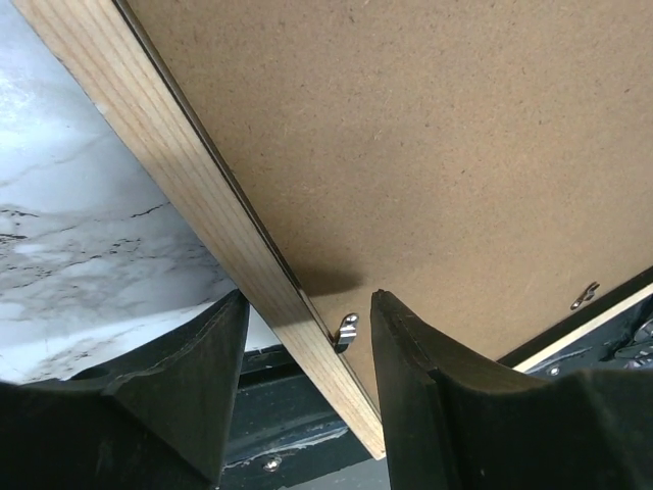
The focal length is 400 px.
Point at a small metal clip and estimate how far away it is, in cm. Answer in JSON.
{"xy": [345, 334], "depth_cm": 17.2}
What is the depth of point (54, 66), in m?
0.09
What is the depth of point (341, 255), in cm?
14.9
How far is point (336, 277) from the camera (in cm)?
15.4
